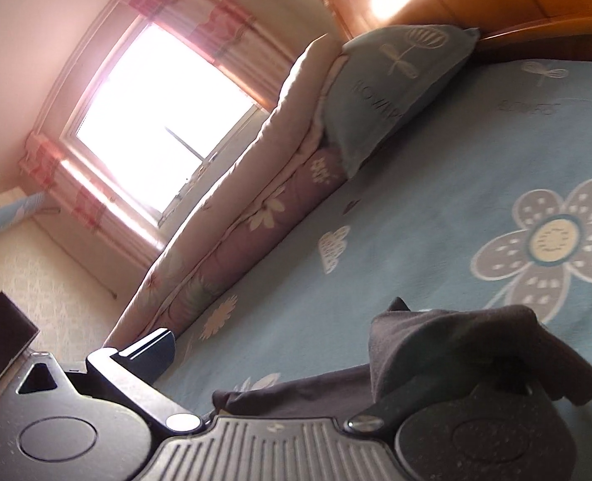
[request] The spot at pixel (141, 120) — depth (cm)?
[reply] about 230.5 cm
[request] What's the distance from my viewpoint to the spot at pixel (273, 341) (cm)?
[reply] about 41.9 cm
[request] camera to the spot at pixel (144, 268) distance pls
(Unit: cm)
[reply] about 256.6 cm
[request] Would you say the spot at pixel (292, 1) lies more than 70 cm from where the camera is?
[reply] yes
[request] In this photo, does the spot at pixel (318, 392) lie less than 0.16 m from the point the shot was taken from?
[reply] no
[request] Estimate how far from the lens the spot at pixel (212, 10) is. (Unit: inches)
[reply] about 70.9 in
